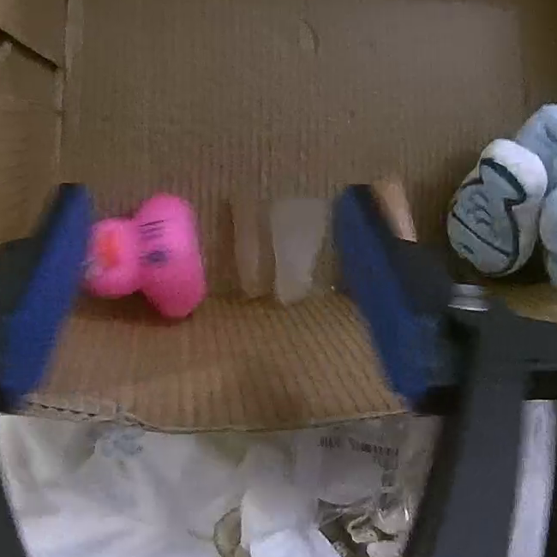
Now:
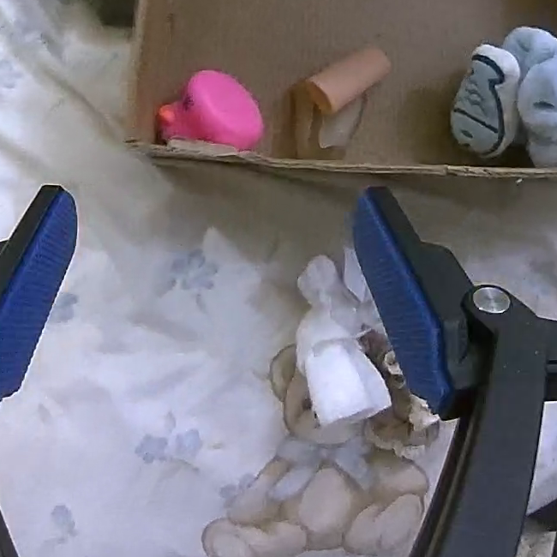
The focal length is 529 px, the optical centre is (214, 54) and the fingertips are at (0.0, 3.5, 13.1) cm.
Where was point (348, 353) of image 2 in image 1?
[300, 538]
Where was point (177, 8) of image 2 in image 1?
[70, 96]
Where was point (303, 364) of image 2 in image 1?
[247, 546]
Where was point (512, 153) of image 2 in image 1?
[527, 271]
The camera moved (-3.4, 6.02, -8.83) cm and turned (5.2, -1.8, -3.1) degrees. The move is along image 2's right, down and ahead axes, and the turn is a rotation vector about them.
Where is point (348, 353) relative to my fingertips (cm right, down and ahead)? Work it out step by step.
Match in image 1: (300, 538)
Lens distortion: too large to triangulate
Estimated depth ≈ 20.5 cm
Right of the camera ≈ 6.0 cm
Down from the camera ≈ 13.4 cm
From the fingertips = (right, down, depth) - fingertips = (6.0, 13.4, 20.5) - (0.0, 3.5, 13.1) = (6.0, 9.9, 7.4) cm
If I closed now, would that point be between the fingertips? no
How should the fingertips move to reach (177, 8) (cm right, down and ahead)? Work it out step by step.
Match in image 1: (70, 96)
Lens distortion: small
With the camera's turn undone = (70, 96) rotated by (-5.2, 1.8, 3.1) degrees = (83, 137)
Disparity in y = 137 - 8 = 129 px
Pixels from centre = 137 - 54 = 83 px
Depth = (focal length * move down - pixels from centre * move ahead) / disparity = (529 * 6.02 - 83 * (-8.83)) / 129 = (3184.58 - (-732.89)) / 129 = 3917.47 / 129 = 30.4 cm
Right of the camera = (x - centre x) * depth / focal length = (177 - 214) * 30.4 / 529 = -2.1 cm
Down from the camera = (y - centre y) * depth / focal length = (8 - 54) * 30.4 / 529 = -2.6 cm
From the fingertips = (right, down, depth) - fingertips = (-2.1, -2.6, 30.4) - (0.0, 3.5, 13.1) = (-2.1, -6.1, 17.3) cm
If I closed now, would that point be between the fingertips? no
